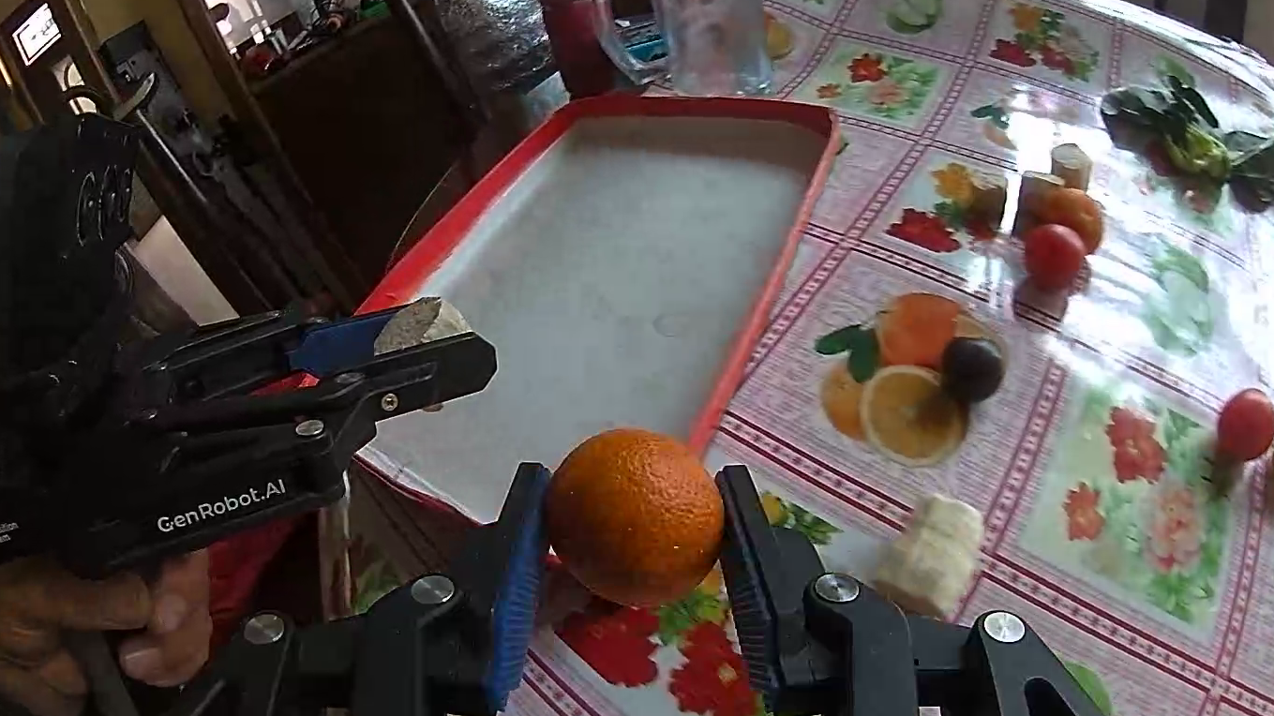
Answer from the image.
The breadth of the tangerine at (632, 504) is about 3 centimeters.
The depth of the tangerine at (632, 504) is 10 centimeters.
The distance from the camera to the red tomato at (1054, 250) comes out to 21 centimeters.
